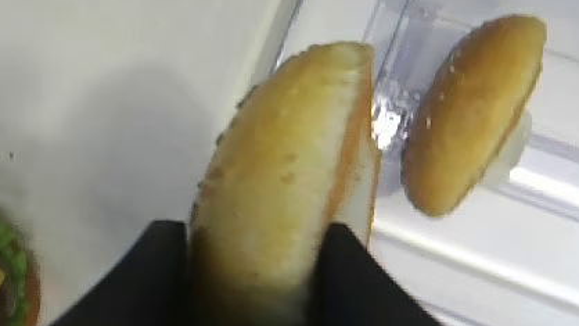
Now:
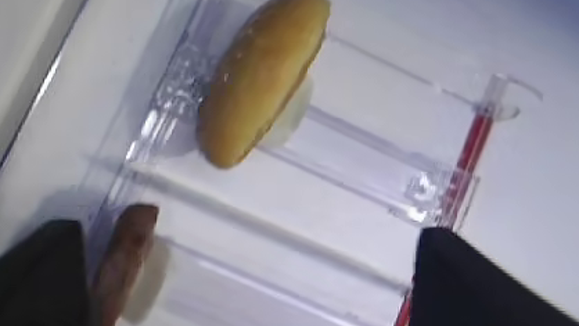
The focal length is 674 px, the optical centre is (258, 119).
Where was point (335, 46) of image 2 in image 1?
[551, 62]
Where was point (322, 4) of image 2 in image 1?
[535, 31]
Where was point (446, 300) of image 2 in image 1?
on the gripper
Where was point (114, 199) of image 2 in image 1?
hidden
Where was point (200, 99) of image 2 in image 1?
[403, 136]
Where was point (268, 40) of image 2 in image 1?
[473, 80]
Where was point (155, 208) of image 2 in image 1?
hidden
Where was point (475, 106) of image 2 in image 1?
out of view
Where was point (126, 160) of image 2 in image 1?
hidden
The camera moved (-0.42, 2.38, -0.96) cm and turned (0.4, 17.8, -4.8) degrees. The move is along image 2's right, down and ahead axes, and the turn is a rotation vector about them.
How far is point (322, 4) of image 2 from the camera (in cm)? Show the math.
Match in image 1: (535, 31)
Lens distortion: small
With the camera's turn undone = (535, 31) rotated by (-0.4, -17.8, 4.8) degrees = (317, 55)
Parallax in y = 55 - 4 = 51 px
Pixels from centre = 55 - 119 = -64 px
Depth = (focal length × move down - pixels from centre × move ahead) / parallax = (674 × 2.38 - (-64) × (-0.96)) / 51 = (1604.12 - 61.44) / 51 = 1542.68 / 51 = 30.2 cm
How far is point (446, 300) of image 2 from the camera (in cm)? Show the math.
Match in image 1: it moves with the camera, so can't triangulate
Estimated depth ≈ 10.4 cm
